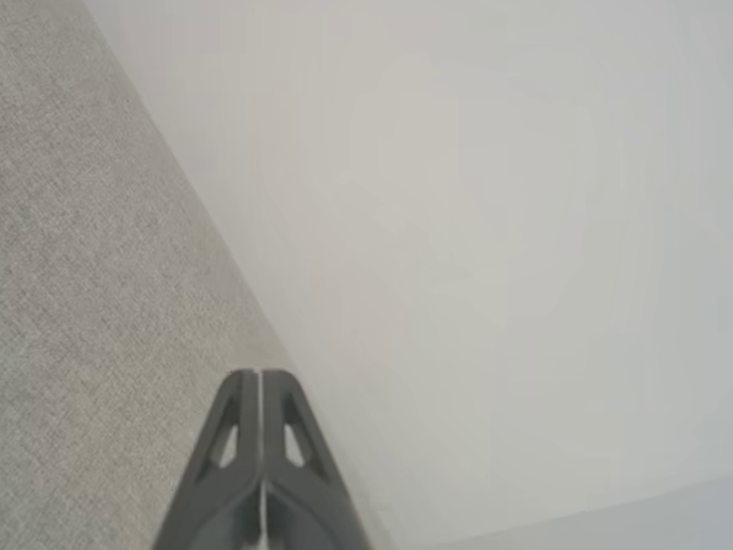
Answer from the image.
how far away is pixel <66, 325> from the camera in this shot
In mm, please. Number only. 200
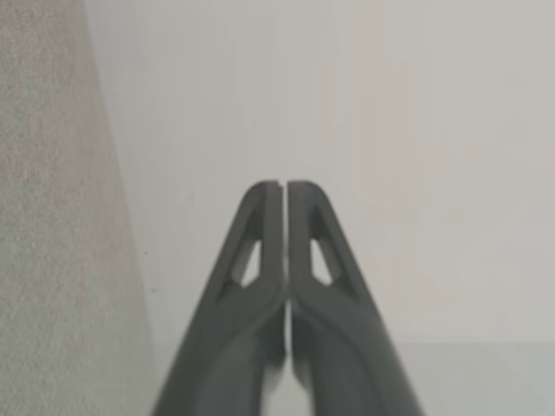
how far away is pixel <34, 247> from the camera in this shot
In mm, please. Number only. 277
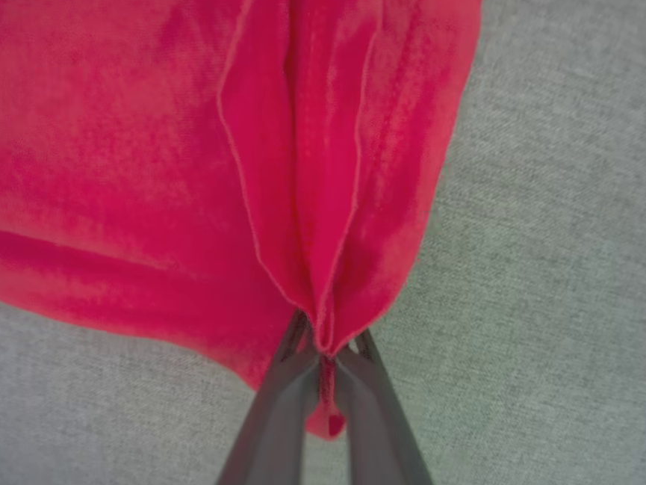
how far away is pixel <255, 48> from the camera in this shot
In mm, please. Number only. 86
